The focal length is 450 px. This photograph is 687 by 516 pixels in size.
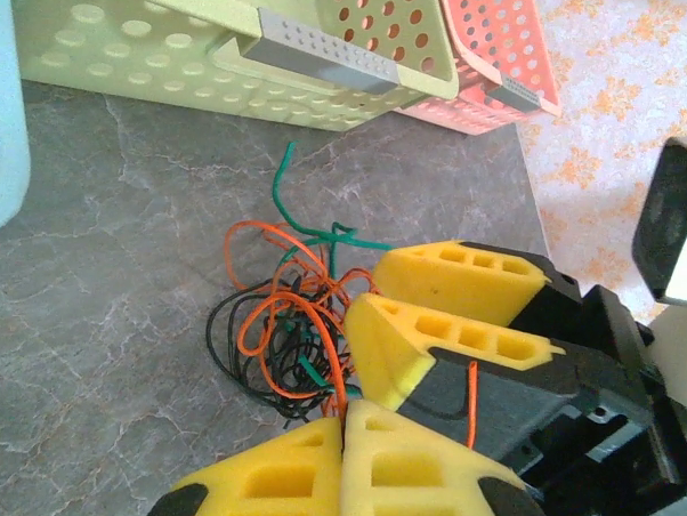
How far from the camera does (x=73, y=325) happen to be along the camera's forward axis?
0.537ft

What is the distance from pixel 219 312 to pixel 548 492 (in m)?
0.148

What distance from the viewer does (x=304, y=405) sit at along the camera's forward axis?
230 millimetres

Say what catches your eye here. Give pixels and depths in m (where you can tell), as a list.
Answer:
- cables (281, 343)
- tabletop (94, 308): 0.170 m

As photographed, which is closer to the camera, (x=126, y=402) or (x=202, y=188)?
(x=126, y=402)

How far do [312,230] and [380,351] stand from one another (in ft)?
0.417

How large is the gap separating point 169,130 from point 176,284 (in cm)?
7.3

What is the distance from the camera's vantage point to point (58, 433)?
15.3cm

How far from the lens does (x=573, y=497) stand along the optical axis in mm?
125

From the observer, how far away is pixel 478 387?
12.1 centimetres

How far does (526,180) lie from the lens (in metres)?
0.548

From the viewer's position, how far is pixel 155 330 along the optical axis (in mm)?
186

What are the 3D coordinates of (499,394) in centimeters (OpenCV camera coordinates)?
(4.2, 3.6, 12.0)

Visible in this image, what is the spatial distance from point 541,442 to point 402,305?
5.8 centimetres

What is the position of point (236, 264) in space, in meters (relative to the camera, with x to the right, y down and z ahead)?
(-0.053, 0.003, 0.221)

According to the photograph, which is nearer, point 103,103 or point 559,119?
point 103,103

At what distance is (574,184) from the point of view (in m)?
0.624

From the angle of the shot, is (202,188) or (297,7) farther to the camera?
(297,7)
